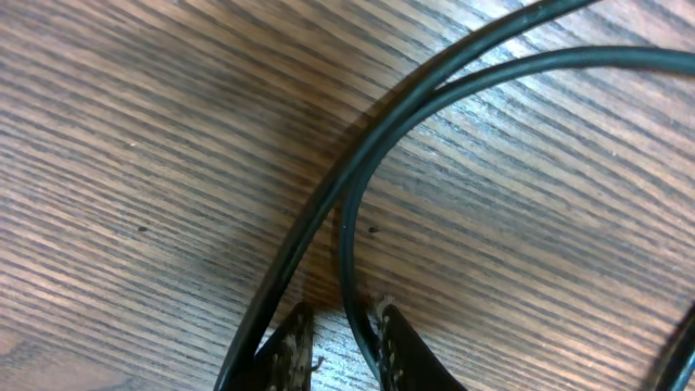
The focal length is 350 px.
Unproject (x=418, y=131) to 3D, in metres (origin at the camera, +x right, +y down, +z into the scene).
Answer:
(0.017, -0.016, 0.085)

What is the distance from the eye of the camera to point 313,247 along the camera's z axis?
92mm

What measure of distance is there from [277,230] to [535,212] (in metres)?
0.066

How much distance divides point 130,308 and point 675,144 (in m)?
0.147

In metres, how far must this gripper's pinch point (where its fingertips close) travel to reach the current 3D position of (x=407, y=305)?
0.017

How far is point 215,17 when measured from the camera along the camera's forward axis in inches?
3.15

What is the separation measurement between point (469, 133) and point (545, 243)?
3.6 cm

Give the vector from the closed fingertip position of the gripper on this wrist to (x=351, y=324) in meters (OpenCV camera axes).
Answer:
(0.002, 0.001, 0.001)

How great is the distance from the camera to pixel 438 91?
0.271 feet

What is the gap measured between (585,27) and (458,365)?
0.092 meters

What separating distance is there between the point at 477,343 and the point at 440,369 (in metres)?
0.044

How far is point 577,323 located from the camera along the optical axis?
9.7 cm

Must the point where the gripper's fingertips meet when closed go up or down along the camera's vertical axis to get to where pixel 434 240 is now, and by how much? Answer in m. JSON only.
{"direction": "up", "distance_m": 0.022}

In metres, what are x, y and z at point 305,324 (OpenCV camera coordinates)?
(-0.011, 0.032, 0.087)

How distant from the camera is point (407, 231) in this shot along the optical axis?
91 mm

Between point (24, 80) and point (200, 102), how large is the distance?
42mm

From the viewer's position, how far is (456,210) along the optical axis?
9.0 cm

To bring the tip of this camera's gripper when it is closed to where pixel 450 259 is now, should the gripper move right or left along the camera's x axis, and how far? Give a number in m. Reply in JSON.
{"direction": "right", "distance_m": 0.028}

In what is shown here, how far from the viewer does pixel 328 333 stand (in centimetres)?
9.8

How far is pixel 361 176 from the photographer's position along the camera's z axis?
87mm

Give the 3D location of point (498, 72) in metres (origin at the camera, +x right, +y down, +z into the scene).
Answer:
(0.035, -0.029, 0.081)

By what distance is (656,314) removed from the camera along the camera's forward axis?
3.77 inches
